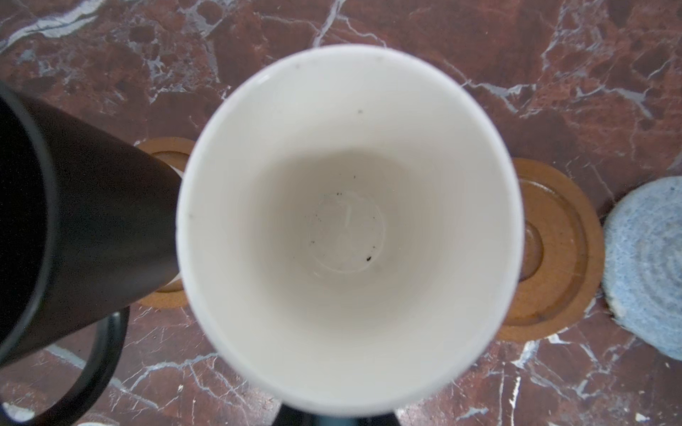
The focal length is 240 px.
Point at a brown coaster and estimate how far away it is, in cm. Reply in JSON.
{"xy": [562, 268], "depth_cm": 15.5}
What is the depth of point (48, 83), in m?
0.185
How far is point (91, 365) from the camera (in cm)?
11.9
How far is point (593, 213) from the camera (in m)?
0.153
